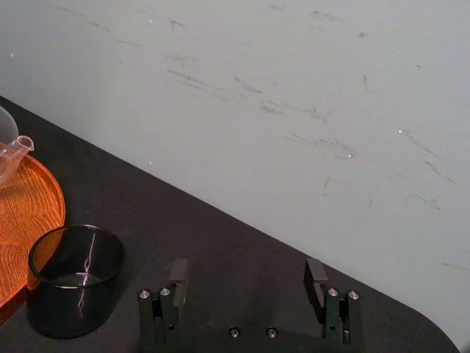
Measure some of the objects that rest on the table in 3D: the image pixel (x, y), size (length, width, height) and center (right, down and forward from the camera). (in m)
- black glass cup: [74, 271], [0.066, 0.063, 0.057], [-0.126, 0.083, 0.229] m

